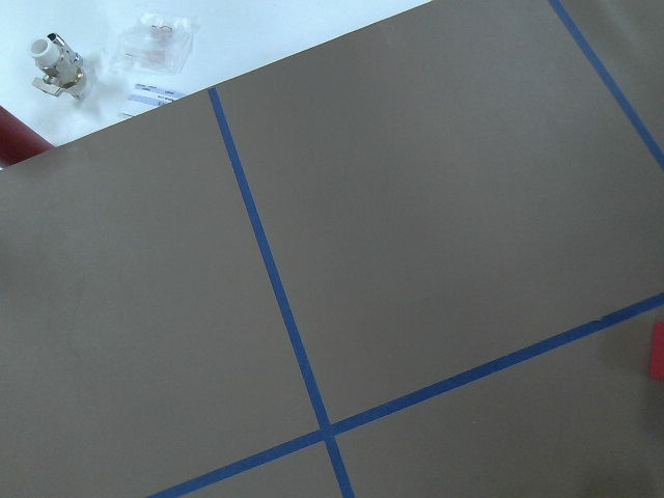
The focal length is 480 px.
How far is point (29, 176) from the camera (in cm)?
55.6
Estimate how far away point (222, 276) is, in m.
0.495
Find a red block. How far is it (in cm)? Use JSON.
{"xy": [658, 334], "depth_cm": 42.9}
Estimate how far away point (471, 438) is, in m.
0.427
